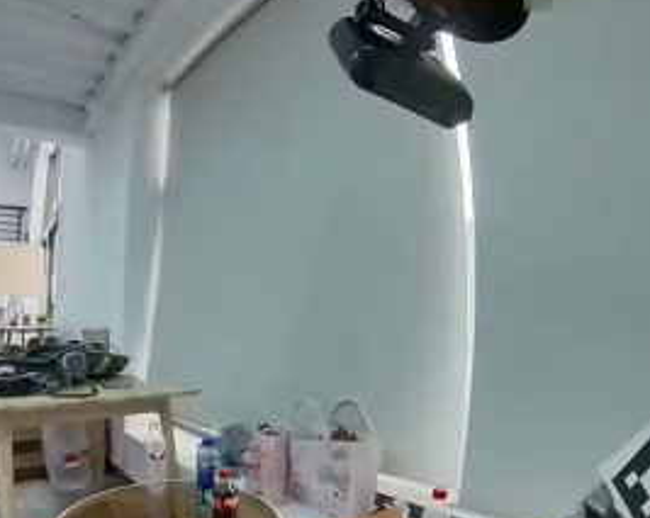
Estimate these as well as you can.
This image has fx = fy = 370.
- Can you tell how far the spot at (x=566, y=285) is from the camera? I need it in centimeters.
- 78.6 centimeters
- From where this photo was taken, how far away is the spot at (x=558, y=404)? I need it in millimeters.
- 736 millimeters
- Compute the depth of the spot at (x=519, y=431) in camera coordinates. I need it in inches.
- 30.4 inches
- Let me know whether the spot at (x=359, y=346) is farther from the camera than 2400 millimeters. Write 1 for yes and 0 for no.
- 0
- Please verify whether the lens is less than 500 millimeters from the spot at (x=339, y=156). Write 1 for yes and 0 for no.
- 0
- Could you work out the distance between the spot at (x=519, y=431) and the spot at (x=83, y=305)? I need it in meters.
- 2.823 meters
